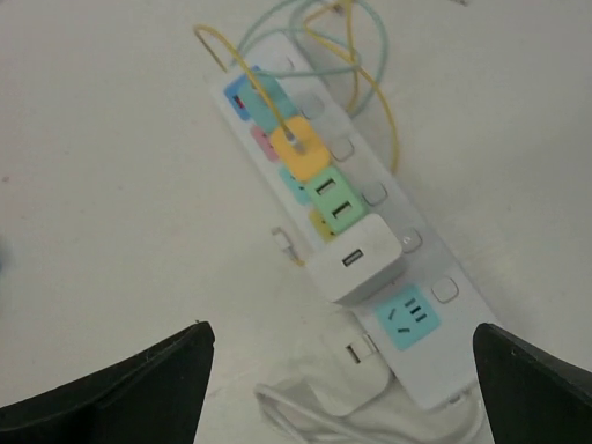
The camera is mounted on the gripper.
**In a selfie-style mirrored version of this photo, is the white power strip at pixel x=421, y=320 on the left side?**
yes

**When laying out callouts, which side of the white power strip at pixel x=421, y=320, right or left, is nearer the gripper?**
left

